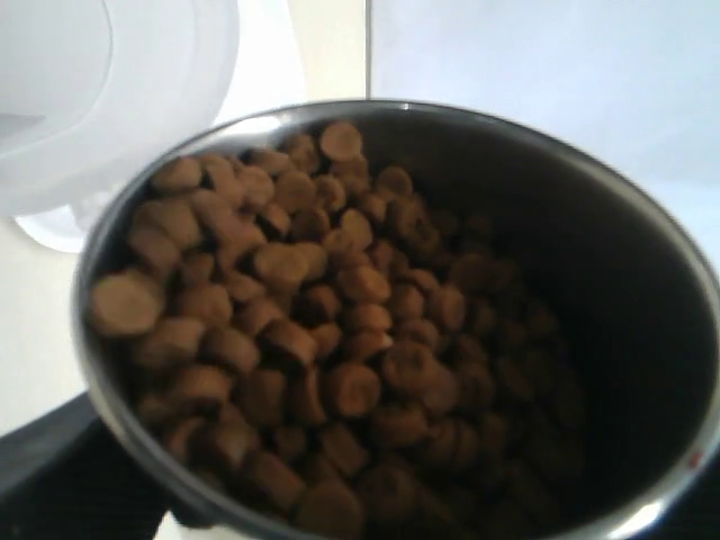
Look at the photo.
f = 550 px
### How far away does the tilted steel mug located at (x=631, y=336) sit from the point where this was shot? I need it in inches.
Maybe 4.0 inches.

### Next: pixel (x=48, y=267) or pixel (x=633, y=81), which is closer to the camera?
Going with pixel (x=48, y=267).

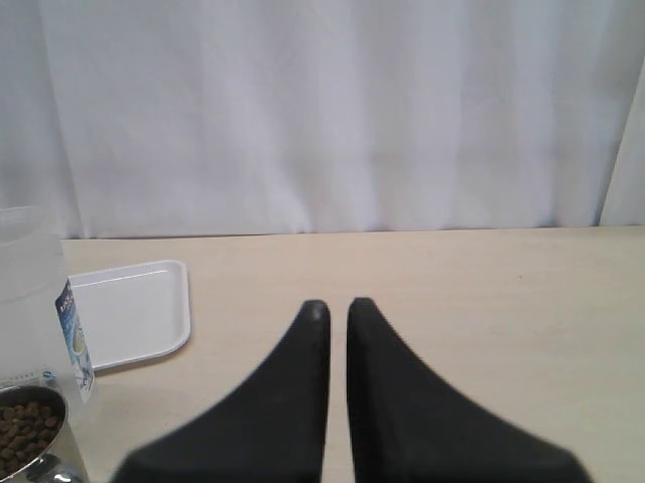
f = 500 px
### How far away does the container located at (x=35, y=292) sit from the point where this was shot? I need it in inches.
Maybe 13.5 inches.

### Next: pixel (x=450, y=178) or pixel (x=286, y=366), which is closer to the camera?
Going with pixel (x=286, y=366).

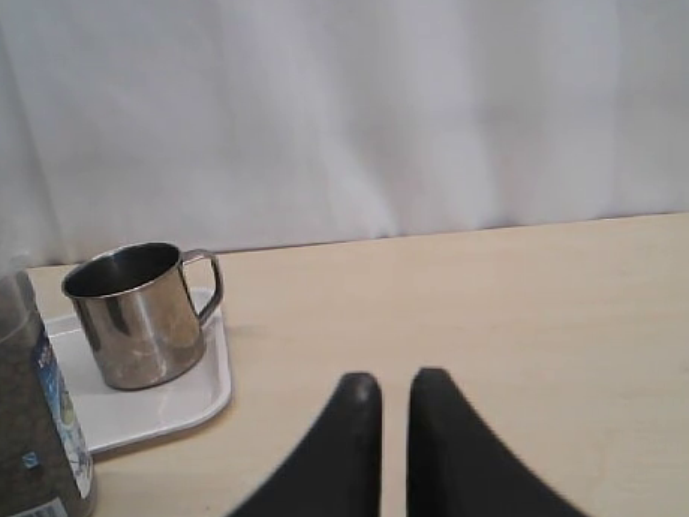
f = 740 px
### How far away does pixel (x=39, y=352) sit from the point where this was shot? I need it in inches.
Maybe 15.9 inches.

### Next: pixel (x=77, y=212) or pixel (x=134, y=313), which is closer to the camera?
Going with pixel (x=134, y=313).

